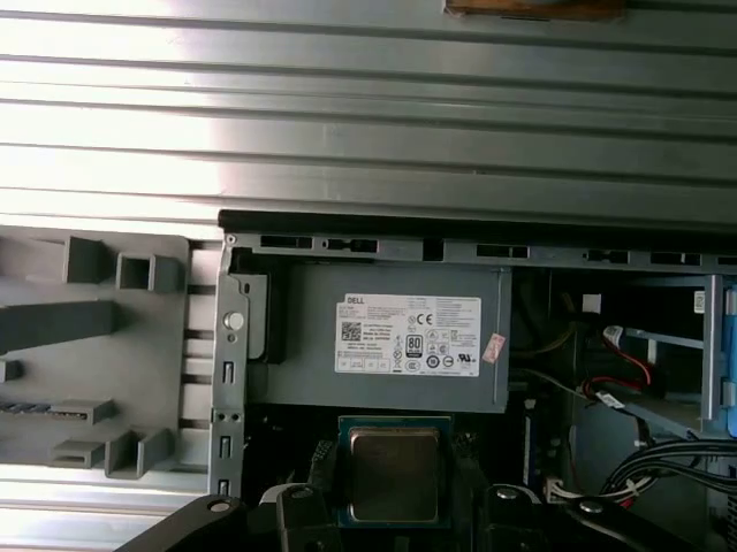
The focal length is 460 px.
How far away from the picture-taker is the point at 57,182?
407 mm

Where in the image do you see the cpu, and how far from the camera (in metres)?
[394, 472], 0.151 metres

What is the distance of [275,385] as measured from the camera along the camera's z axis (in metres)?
0.25

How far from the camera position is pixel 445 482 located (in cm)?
15.1

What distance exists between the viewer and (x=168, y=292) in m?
0.40

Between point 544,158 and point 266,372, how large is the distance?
309 millimetres

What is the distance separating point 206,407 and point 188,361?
44 mm

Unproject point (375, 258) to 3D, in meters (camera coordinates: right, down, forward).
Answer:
(0.005, -0.013, 0.237)

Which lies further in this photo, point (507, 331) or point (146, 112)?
point (146, 112)

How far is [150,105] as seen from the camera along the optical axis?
1.338 ft

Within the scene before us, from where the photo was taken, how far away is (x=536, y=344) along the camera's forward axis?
15.58 inches

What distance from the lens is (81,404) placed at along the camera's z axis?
384 millimetres

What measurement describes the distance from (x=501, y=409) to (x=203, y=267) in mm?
283

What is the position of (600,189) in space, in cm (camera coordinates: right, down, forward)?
(20.8, -8.3, 40.4)

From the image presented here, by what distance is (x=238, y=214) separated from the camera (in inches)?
9.17

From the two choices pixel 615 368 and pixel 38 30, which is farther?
pixel 38 30

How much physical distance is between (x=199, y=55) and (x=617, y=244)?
0.38 metres

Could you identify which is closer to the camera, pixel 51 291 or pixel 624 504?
pixel 624 504
